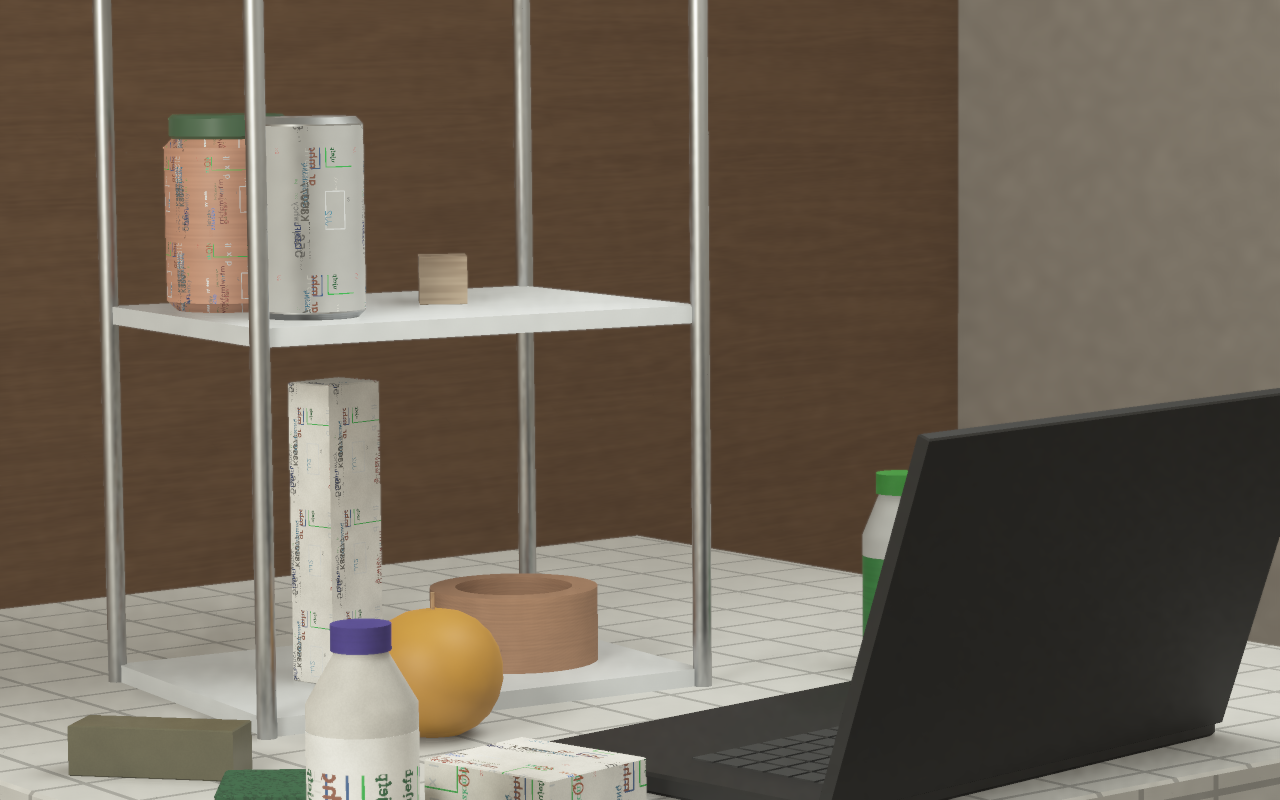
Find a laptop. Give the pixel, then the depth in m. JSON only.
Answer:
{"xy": [1020, 615], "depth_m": 1.872}

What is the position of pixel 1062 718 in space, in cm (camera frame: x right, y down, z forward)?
(23.4, 17.6, 194.2)

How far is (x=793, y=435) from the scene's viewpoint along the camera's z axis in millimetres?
6064

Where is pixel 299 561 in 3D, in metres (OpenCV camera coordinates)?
(-0.213, 0.101, 2.193)

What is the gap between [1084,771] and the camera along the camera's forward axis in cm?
196.6

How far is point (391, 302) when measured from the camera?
225.9cm

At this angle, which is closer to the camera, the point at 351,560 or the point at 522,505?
the point at 351,560

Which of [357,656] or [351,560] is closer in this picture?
[357,656]

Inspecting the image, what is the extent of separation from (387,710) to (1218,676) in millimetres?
578

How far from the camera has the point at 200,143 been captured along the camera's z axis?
7.122ft

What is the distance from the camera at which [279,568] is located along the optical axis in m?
5.280

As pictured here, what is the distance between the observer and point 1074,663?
192.8cm

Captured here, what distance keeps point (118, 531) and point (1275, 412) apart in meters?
0.754

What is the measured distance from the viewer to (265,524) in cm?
206.3

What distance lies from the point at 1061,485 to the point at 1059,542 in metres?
0.037

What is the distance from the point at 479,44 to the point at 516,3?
123.25 inches

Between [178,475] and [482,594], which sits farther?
[178,475]

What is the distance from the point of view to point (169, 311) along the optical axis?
219.9cm
